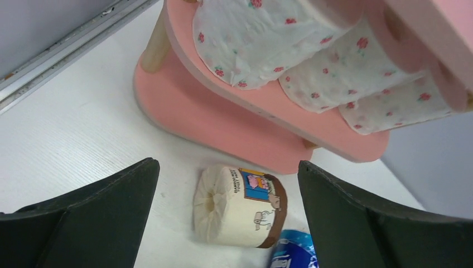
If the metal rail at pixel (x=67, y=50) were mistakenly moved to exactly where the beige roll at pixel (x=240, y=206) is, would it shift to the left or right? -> right
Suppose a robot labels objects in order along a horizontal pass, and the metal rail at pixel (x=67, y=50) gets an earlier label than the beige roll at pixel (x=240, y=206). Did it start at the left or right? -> left
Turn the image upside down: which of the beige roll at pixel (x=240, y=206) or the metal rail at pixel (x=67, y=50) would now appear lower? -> the metal rail
